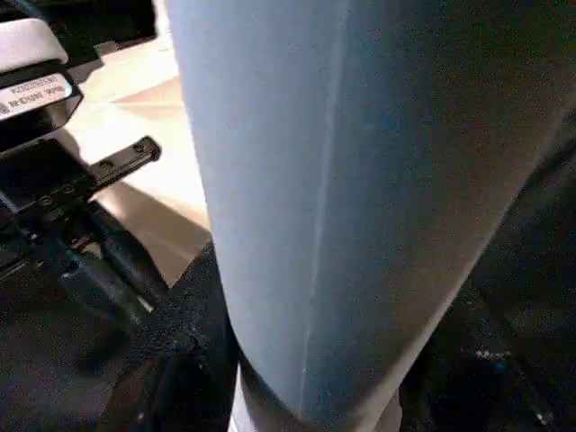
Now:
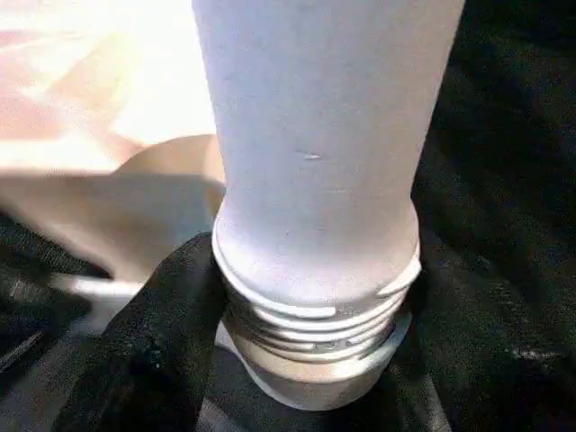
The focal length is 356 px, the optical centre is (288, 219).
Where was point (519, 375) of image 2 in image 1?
on the gripper
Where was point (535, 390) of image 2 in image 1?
on the gripper
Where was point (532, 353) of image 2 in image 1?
on the gripper
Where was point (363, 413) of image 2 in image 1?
out of view
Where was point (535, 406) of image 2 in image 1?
on the gripper
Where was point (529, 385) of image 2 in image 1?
on the gripper
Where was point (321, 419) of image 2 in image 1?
out of view
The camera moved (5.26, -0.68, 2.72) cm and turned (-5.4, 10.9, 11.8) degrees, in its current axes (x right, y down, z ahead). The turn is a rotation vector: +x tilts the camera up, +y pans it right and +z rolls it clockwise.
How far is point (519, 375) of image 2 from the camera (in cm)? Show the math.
Same point in image 1: it moves with the camera, so can't triangulate
Depth by eye ≈ 5.9 cm
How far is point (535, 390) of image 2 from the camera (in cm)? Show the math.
Same point in image 1: it moves with the camera, so can't triangulate
Depth by eye ≈ 5.7 cm
